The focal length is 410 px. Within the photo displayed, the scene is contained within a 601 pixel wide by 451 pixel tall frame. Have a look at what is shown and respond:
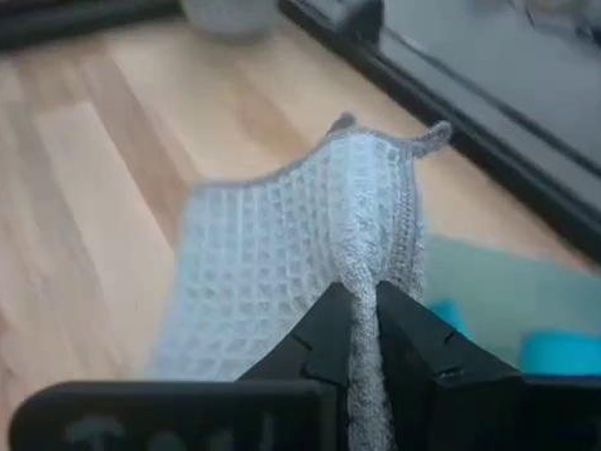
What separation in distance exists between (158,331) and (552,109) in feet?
7.303

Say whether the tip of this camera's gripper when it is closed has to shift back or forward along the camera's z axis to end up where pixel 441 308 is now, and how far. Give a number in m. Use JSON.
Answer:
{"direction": "forward", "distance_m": 0.080}

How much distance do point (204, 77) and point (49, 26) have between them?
16.1 cm

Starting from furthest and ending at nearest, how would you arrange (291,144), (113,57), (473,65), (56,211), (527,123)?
1. (473,65)
2. (527,123)
3. (113,57)
4. (291,144)
5. (56,211)

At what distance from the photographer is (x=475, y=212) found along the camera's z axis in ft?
0.925

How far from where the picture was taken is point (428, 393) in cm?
6.5

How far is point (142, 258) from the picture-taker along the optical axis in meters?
0.251

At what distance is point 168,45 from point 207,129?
0.140 metres

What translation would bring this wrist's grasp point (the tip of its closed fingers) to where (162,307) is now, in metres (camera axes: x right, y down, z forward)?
(-0.092, 0.027, 0.123)

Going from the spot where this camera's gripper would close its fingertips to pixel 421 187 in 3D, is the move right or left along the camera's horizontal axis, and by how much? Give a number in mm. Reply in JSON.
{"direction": "right", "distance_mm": 74}

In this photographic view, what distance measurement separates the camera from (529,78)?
208.8 cm

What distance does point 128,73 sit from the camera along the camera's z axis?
0.376 metres

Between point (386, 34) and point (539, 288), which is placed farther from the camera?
point (386, 34)

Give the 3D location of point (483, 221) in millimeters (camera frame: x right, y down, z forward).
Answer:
(128, -3, 277)

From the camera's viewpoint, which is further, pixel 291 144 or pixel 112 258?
pixel 291 144

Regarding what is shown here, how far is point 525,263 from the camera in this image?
0.837 feet

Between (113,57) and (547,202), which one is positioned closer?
(547,202)

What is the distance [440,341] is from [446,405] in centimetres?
1.3

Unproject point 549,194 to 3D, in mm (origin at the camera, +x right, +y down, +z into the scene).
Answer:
(172, -21, 273)

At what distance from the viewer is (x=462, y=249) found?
0.854 ft

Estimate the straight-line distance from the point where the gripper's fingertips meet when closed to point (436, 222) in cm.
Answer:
18.5

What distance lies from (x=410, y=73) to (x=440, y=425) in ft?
1.157

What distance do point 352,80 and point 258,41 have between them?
0.367 ft

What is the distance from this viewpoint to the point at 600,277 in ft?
0.816

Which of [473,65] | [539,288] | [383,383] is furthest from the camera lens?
[473,65]

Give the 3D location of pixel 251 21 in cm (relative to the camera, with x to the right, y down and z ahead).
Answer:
(-4.6, -19.2, 38.6)

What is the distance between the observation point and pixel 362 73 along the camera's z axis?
38.6 centimetres
